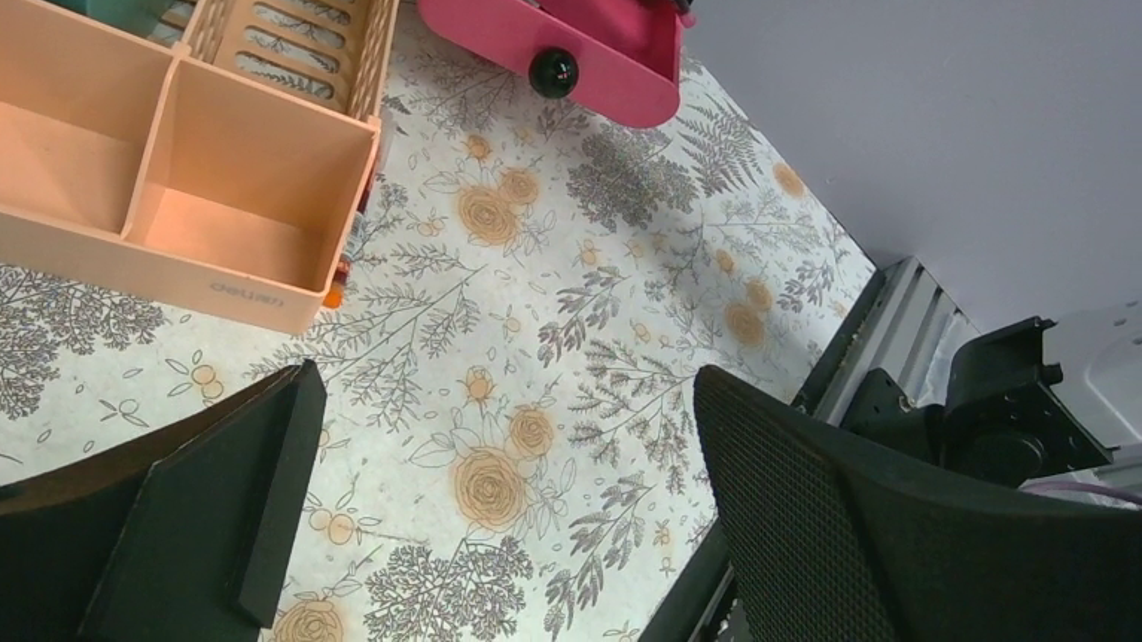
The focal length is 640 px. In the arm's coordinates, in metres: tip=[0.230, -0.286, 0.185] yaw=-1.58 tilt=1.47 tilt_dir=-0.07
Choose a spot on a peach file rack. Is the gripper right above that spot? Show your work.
Peach file rack: pixel (100, 161)
Going straight down, the gripper lands at: (319, 527)
Gap right in the picture ~ -0.126 m
Gap up in the picture ~ 0.133 m
Picture right, in the arm's axes = (cos(yaw), sin(yaw)) = (cos(-1.58), sin(-1.58)) = (-0.009, -1.000)
Picture up, in the arm's axes = (-sin(yaw), cos(yaw)) = (1.000, -0.009)
Move = gap right * picture right + gap up * picture up = -0.126 * (-0.009, -1.000) + 0.133 * (1.000, -0.009) = (0.134, 0.125) m
Goal = tip + move = (0.230, -0.286) + (0.134, 0.125) = (0.364, -0.161) m
Distance to move = sqrt(0.134**2 + 0.125**2) = 0.183 m
Lined up (within 0.02 m)? 0.183 >= 0.02, so no
